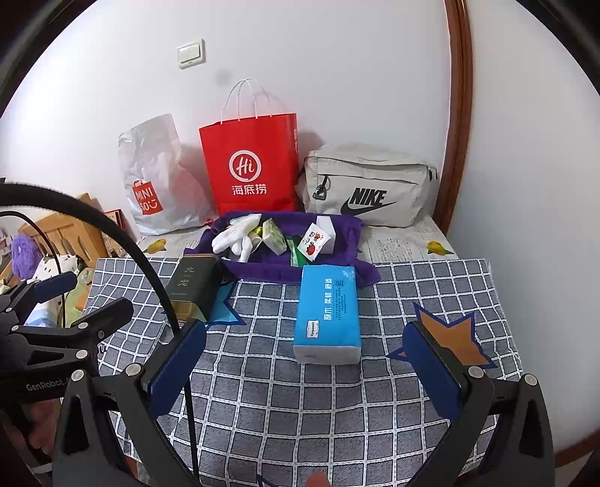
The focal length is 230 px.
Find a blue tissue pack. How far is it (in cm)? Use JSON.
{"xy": [328, 328], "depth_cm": 28.9}
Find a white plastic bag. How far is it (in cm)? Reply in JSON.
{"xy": [165, 198], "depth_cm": 50.2}
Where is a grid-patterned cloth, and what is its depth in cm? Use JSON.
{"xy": [276, 418], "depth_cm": 24.2}
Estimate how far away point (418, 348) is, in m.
0.090
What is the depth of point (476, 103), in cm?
42.5
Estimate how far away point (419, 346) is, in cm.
8.9
